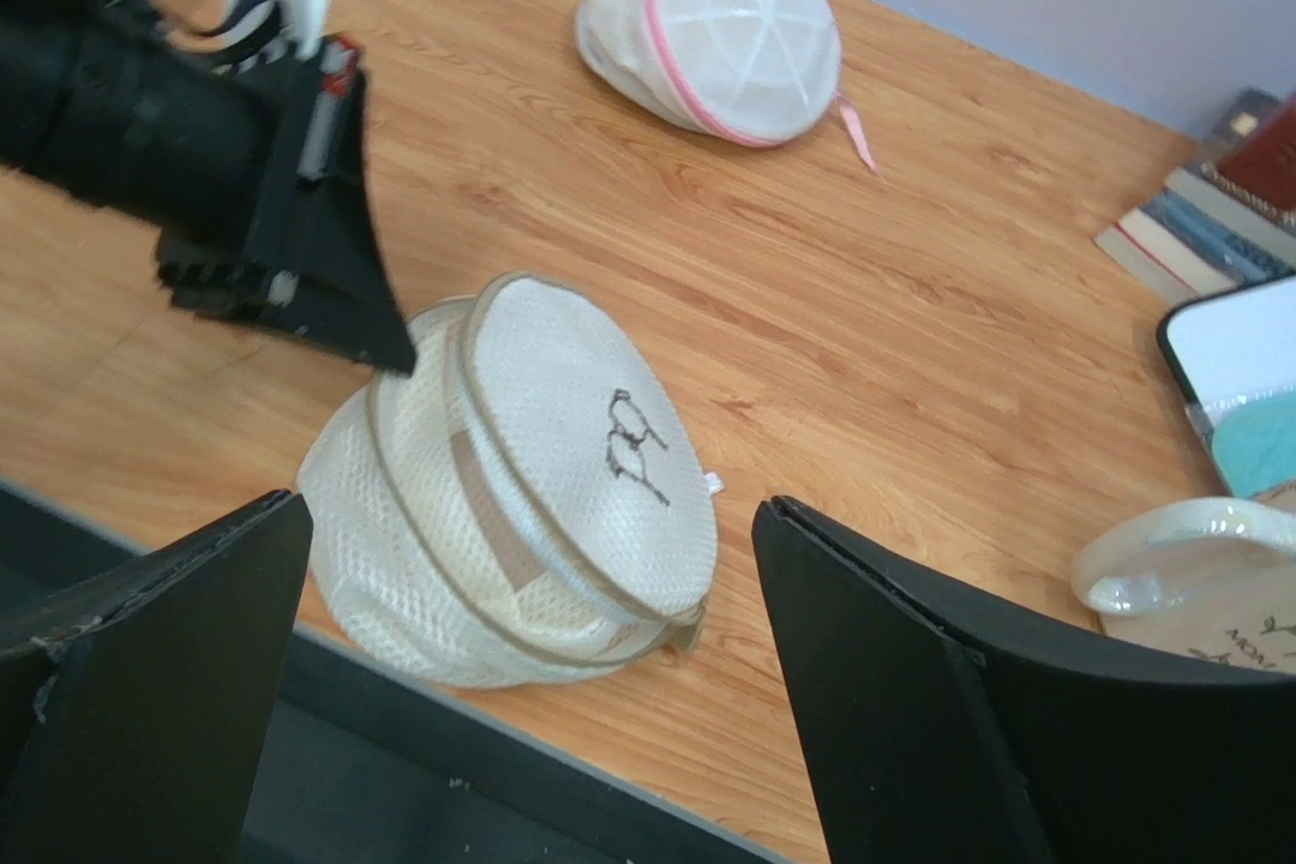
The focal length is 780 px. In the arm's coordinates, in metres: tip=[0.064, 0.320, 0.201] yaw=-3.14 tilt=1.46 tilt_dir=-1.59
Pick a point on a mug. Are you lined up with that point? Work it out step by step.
Mug: pixel (1201, 559)
Where the gripper would land, going straight down: (448, 730)
Gap right in the picture ≈ 0.307 m
Gap up in the picture ≈ 0.063 m
Picture right, in the arm's axes = (cos(yaw), sin(yaw)) = (cos(-3.14), sin(-3.14)) = (-1.000, -0.002)
Picture up, in the arm's axes = (-sin(yaw), cos(yaw)) = (0.002, -1.000)
Move = gap right × picture right + gap up × picture up = 0.307 × (-1.000, -0.002) + 0.063 × (0.002, -1.000) = (-0.307, -0.064) m
New position = tip + move = (0.064, 0.320) + (-0.307, -0.064) = (-0.243, 0.256) m
Distance to move = √((-0.307)² + (-0.064)²) = 0.314 m
Lined up (within 0.02 m)? 0.314 ≥ 0.02, so no
